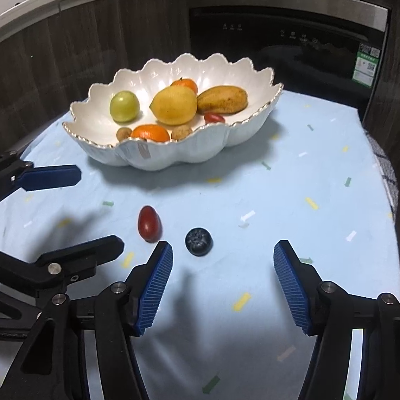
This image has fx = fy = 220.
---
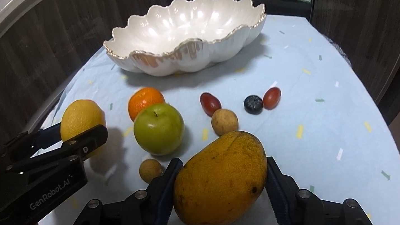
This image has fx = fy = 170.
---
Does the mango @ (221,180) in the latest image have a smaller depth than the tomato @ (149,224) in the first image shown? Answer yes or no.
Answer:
yes
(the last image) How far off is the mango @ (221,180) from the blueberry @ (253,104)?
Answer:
about 0.110 m
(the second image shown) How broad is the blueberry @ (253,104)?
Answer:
about 0.021 m
